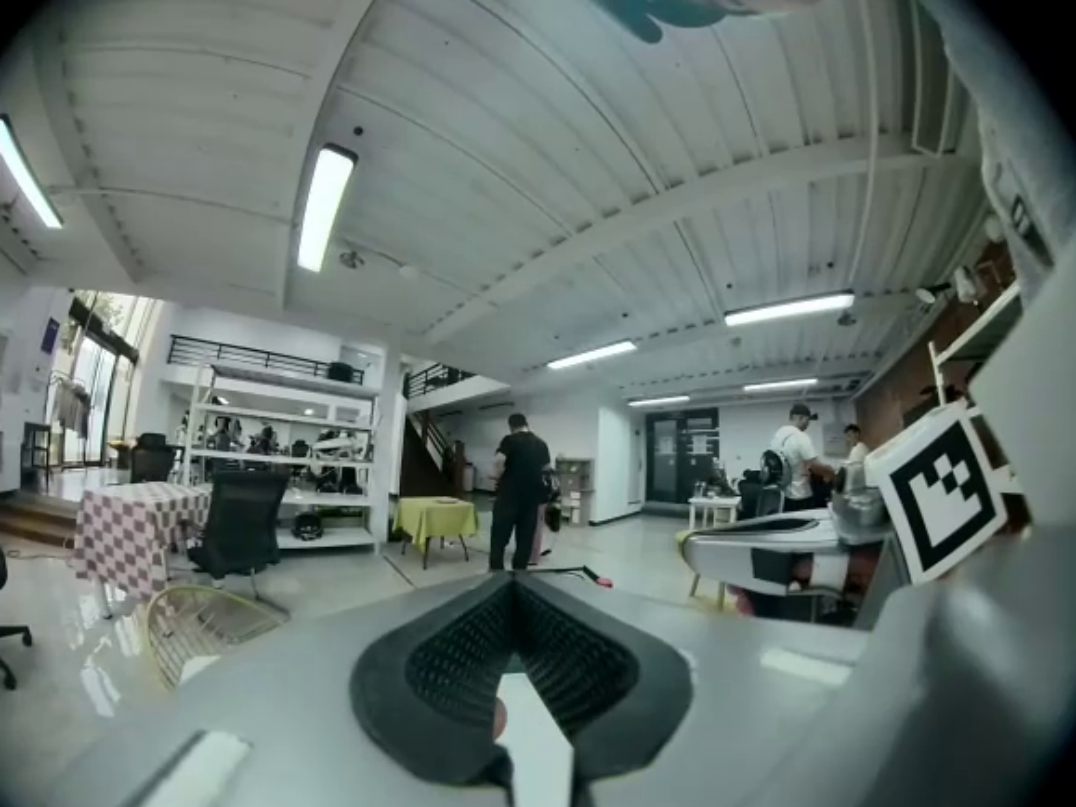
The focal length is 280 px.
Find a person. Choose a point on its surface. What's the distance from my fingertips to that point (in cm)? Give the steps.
Where the fingertips would meet: pixel (532, 566), depth: about 11.0 cm
Person: pixel (524, 495), depth: about 260.0 cm
Forward = object depth - fingertip depth = 260.0 - 11.0 = 249.0 cm
Right of the fingertips: about 10.1 cm
Down from the fingertips: about 48.9 cm
Distance = sqrt(forward^2 + right^2 + down^2) = sqrt(249.0^2 + 10.1^2 + 48.9^2) = 254.0 cm
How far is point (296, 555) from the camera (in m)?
2.376
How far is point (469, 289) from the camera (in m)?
2.746
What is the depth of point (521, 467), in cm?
257.9
